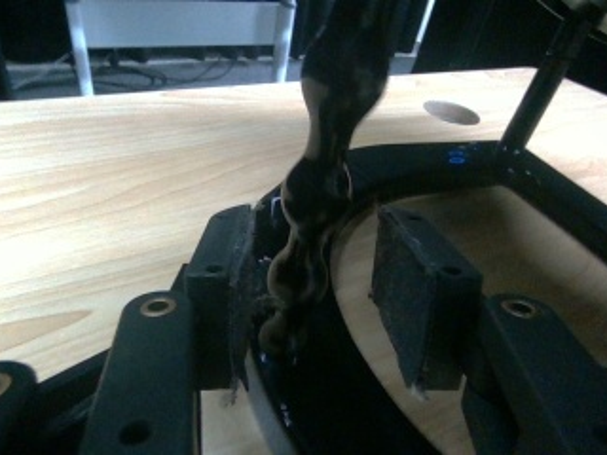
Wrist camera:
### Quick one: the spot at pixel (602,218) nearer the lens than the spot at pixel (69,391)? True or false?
false

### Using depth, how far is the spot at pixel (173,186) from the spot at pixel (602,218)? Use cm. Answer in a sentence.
Taking depth into account, the spot at pixel (173,186) and the spot at pixel (602,218) are 24.1 cm apart.

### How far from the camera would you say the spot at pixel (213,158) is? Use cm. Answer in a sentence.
The distance from the camera to the spot at pixel (213,158) comes out to 24.8 cm.

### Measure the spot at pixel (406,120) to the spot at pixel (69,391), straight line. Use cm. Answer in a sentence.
The distance of the spot at pixel (406,120) from the spot at pixel (69,391) is about 32.4 cm.

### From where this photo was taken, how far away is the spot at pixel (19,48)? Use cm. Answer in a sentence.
The camera is separated from the spot at pixel (19,48) by 160.4 cm.

